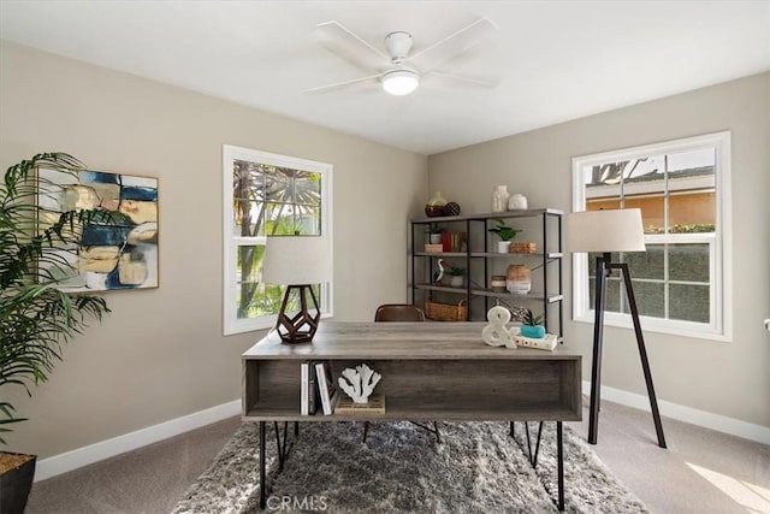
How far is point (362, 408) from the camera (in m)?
1.869
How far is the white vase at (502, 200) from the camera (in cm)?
368.2
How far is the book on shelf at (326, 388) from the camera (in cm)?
183.5
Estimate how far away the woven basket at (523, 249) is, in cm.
349.6
